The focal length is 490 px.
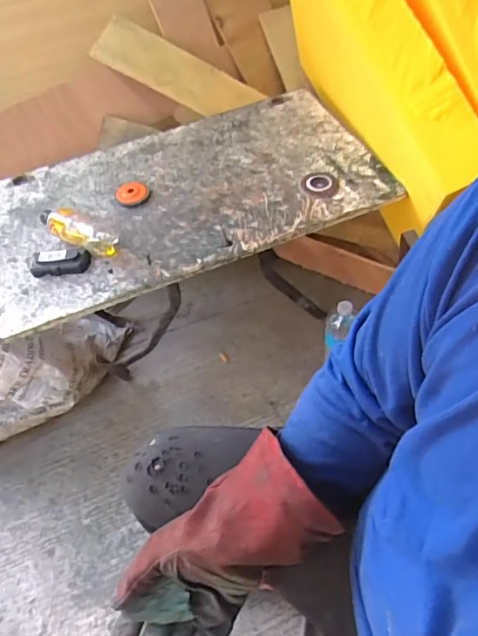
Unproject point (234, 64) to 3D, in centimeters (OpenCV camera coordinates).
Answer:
(-1.4, -72.4, 140.3)

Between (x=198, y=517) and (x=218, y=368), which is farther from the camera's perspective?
(x=218, y=368)

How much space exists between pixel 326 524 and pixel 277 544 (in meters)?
0.050

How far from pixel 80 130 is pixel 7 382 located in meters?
0.660

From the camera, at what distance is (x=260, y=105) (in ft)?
3.962

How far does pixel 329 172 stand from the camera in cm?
103.5

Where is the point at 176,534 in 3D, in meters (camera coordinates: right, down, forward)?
(-0.064, 0.224, 0.509)

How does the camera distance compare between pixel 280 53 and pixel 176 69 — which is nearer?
pixel 176 69

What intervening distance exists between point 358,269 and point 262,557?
0.949 metres

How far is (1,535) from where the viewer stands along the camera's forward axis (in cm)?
107.5

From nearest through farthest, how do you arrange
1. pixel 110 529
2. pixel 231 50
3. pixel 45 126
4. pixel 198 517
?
pixel 198 517 < pixel 110 529 < pixel 45 126 < pixel 231 50

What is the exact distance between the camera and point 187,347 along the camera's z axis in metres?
1.334

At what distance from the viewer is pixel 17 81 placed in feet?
4.540

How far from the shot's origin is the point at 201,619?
1.723ft

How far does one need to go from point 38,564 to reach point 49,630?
128 millimetres

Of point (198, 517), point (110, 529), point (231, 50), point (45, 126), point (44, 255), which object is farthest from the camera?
point (231, 50)

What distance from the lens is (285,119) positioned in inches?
45.86

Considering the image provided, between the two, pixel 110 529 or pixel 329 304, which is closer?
pixel 110 529

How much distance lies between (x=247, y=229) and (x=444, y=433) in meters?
0.702

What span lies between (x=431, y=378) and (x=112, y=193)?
893 millimetres

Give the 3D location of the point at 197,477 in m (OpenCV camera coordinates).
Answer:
(-0.048, 0.183, 0.567)

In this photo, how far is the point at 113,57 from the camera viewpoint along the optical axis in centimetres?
120.8

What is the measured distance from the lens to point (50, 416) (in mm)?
1198
